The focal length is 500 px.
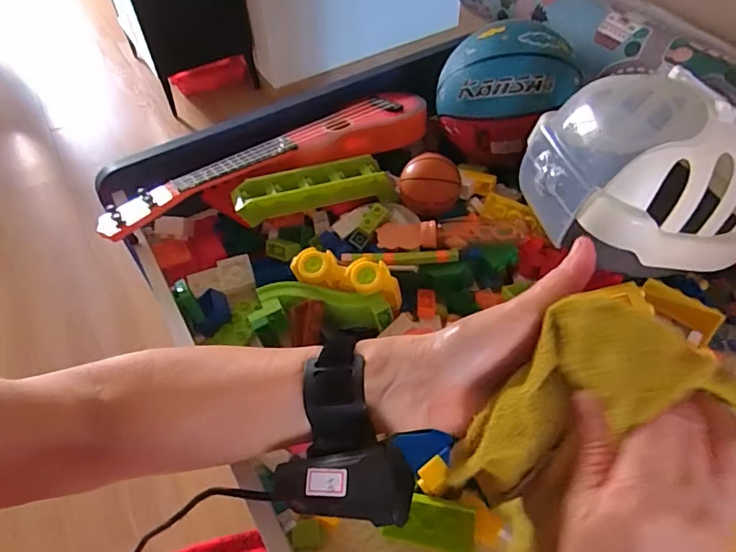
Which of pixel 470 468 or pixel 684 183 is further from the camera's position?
pixel 684 183

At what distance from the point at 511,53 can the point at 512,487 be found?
15.39 inches

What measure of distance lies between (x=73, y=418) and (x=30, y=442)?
2.4 centimetres

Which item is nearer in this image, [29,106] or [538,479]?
[538,479]

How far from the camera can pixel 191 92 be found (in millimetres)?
1997

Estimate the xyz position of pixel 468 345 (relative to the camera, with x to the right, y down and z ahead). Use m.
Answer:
(0.055, 0.038, 0.276)

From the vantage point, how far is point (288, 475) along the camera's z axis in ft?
0.930

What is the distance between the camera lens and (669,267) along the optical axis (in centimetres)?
40.2

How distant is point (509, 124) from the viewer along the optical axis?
0.497 m

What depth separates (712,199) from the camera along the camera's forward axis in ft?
1.268

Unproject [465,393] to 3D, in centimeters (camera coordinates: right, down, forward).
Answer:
(5.3, 6.4, 27.2)

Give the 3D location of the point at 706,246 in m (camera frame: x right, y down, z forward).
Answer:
(0.265, -0.023, 0.400)

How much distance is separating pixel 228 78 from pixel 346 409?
193.1 cm

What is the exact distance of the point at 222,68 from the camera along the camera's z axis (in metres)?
1.879

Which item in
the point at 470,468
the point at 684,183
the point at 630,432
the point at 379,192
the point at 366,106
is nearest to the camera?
the point at 630,432

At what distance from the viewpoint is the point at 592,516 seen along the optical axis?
0.223 metres

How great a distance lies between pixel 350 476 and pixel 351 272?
0.181m

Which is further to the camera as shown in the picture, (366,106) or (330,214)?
(366,106)

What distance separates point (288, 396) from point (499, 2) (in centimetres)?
59.3

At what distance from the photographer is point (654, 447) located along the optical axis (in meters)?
0.218

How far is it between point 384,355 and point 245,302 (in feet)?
0.770

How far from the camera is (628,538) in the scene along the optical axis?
8.36 inches

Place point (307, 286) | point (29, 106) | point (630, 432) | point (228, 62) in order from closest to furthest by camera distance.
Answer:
point (630, 432)
point (307, 286)
point (228, 62)
point (29, 106)
